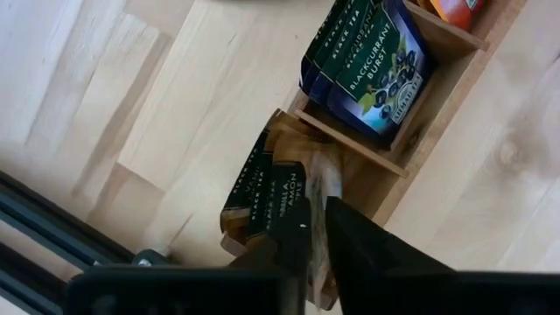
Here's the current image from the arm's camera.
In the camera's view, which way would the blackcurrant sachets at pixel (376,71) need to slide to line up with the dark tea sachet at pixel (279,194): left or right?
left
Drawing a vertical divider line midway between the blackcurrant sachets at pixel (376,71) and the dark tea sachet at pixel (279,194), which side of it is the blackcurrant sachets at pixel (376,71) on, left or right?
right
